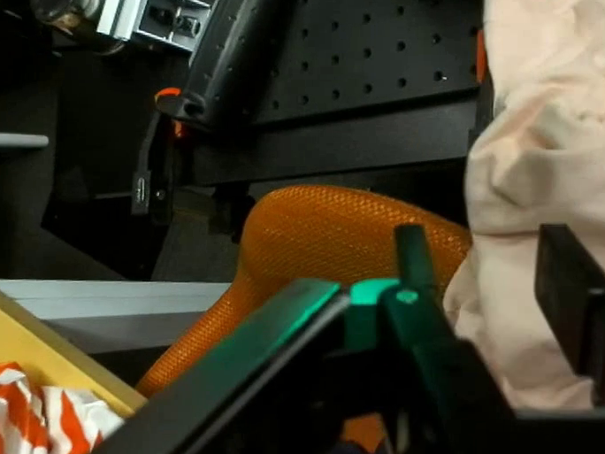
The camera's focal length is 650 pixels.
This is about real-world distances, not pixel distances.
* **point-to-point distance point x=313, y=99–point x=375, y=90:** 5.1 cm
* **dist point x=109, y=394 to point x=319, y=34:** 36.8 cm
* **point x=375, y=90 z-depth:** 44.0 cm
